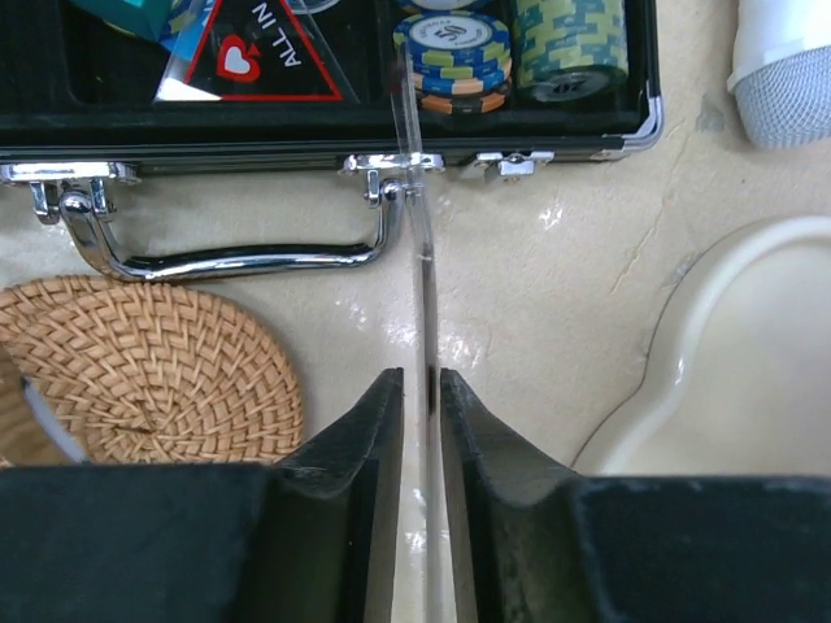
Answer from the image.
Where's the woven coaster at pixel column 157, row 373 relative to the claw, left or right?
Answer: left
